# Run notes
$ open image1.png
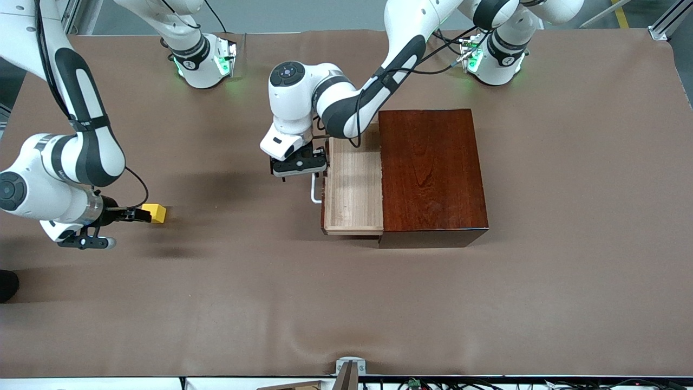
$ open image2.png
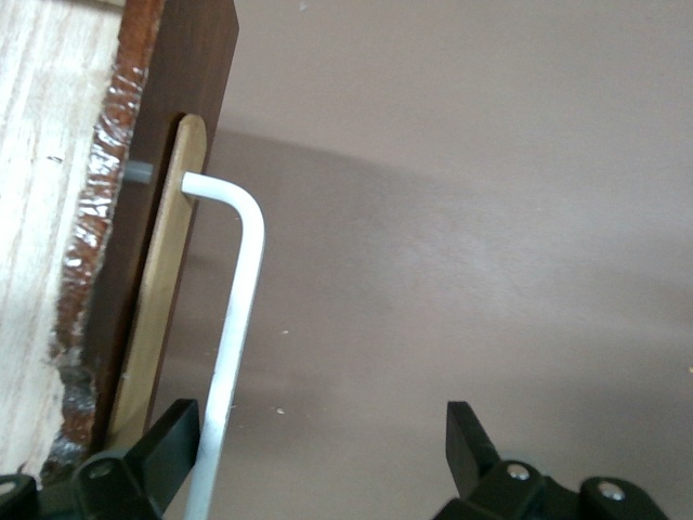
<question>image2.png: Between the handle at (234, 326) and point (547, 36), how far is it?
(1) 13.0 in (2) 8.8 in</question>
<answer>1</answer>
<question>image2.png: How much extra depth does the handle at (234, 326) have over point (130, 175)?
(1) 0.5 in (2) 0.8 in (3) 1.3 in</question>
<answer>3</answer>
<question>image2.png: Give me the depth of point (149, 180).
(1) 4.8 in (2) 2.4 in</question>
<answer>1</answer>
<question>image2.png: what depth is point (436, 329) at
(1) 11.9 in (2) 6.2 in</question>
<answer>1</answer>
